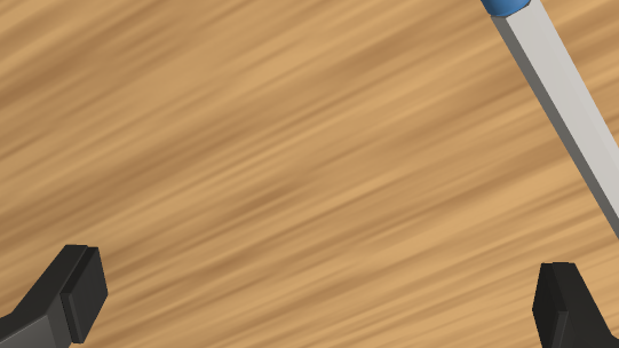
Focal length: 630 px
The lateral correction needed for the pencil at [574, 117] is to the right.
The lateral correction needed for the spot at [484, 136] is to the right.
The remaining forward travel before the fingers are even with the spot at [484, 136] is 0.6cm.
